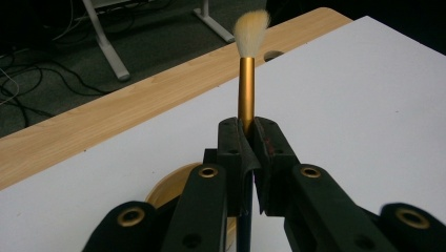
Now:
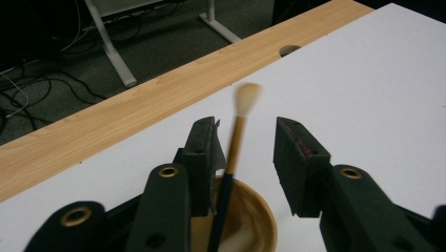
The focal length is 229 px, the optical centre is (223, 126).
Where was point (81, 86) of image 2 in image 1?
[73, 77]
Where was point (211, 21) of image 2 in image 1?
[205, 17]
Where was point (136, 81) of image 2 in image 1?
[129, 74]
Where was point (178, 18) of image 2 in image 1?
[172, 12]
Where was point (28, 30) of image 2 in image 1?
[20, 19]
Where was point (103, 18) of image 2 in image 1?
[96, 9]
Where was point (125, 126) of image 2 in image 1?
[123, 120]
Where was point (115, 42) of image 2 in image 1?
[108, 34]
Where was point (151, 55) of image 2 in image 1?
[145, 48]
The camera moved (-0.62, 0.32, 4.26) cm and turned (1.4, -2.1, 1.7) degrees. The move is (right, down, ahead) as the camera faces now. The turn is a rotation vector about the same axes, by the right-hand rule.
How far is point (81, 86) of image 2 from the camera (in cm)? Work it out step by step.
Match in image 1: (73, 77)
Lens distortion: small
Corrected for the turn = (73, 77) rotated by (-1.4, 2.1, -1.7) degrees = (84, 88)
Disparity in x = 84 - 81 = 3 px, too small to triangulate
Depth by eye ≈ 134.2 cm
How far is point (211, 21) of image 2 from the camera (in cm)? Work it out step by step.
Match in image 1: (205, 17)
Lens distortion: small
Corrected for the turn = (205, 17) rotated by (-1.4, 2.1, -1.7) degrees = (210, 24)
Disparity in y = 24 - 21 = 3 px, too small to triangulate
Depth by eye ≈ 165.9 cm
